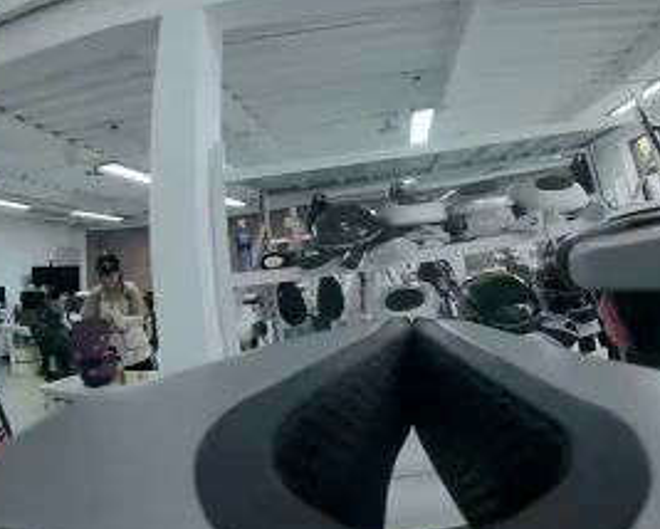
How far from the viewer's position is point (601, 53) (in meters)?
2.365

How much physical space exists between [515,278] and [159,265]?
150.2cm

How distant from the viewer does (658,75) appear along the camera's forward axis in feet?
9.116

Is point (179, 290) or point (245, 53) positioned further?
point (245, 53)

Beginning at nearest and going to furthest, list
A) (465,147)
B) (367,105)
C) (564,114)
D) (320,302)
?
(465,147) < (320,302) < (367,105) < (564,114)

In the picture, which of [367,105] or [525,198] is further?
[367,105]

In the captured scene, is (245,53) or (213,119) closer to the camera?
(213,119)

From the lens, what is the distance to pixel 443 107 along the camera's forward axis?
3021 millimetres

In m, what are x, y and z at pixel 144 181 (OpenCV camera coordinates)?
(-1.992, -0.774, 3.865)

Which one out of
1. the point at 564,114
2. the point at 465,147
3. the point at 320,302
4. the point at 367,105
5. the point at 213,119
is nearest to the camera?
the point at 465,147

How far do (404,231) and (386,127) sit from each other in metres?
2.164

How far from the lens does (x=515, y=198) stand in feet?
4.920

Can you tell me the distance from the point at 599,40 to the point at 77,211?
25.024 feet

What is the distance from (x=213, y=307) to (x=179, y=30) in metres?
1.208

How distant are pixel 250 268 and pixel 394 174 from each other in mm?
915

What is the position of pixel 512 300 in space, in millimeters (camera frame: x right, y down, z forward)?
(763, 187, 1525)

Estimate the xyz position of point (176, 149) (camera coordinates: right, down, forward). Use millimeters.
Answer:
(-639, -433, 1469)

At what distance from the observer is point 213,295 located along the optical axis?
61.55 inches

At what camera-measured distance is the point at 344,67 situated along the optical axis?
2.549 m

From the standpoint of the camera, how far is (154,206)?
1495 mm

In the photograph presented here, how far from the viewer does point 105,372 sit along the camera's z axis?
8.250 feet

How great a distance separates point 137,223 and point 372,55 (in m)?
5.478

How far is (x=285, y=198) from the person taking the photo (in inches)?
85.00
